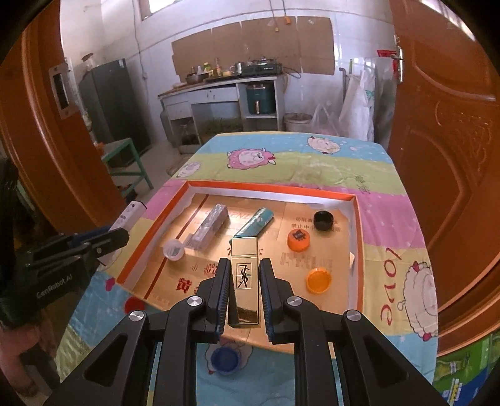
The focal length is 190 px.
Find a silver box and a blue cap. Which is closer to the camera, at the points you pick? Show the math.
Silver box: pixel (211, 230), depth ≈ 27.1 cm
Blue cap: pixel (224, 360), depth ≈ 15.5 cm
Comparison: 15.5 < 27.1
Closer: blue cap
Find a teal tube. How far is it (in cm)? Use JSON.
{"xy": [258, 223], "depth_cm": 27.1}
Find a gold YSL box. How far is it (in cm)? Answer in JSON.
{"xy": [244, 275], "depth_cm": 11.1}
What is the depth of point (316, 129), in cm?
110.7
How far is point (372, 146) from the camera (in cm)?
44.0
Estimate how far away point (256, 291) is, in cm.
10.4
